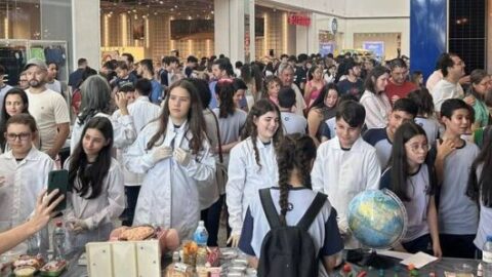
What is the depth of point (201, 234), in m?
3.949
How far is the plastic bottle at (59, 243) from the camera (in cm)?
396.1
